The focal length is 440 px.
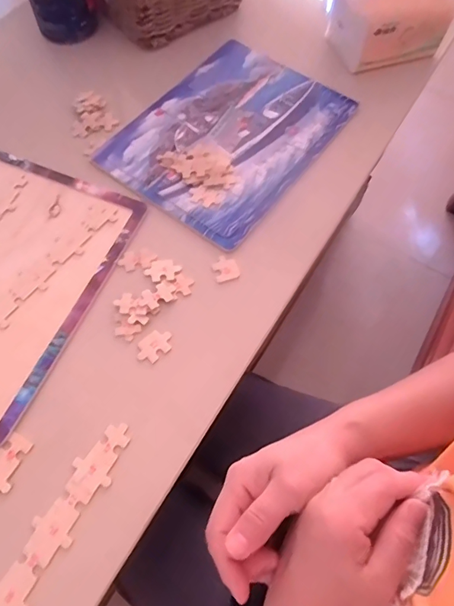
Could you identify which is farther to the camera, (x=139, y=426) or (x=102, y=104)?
(x=102, y=104)

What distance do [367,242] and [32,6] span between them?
0.925 metres

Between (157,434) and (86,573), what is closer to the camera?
(86,573)

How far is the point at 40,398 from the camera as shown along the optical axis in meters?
0.419

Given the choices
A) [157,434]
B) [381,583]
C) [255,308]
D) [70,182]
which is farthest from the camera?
[70,182]

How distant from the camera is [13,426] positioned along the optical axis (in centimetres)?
40.9

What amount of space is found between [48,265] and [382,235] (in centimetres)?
96.9

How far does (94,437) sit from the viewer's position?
40.6 cm

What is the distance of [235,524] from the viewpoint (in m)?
0.273

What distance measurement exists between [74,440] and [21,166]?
338mm

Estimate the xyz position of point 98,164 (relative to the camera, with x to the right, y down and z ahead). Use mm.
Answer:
(-155, -168, 533)

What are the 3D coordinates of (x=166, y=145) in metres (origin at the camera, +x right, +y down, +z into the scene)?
(-0.076, -0.198, 0.553)

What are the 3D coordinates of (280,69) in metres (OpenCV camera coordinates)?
(0.075, -0.325, 0.612)

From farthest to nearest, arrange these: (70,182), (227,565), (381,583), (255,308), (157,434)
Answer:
(70,182), (255,308), (157,434), (227,565), (381,583)

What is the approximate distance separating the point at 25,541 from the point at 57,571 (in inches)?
1.53

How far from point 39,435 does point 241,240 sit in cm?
28.6

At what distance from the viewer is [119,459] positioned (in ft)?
1.312

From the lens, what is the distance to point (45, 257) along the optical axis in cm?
48.6

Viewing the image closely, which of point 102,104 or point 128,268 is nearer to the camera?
point 128,268

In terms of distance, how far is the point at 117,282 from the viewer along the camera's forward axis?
1.558ft

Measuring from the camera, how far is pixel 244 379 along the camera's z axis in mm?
538

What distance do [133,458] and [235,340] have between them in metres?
0.150

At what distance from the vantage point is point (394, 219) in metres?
1.197
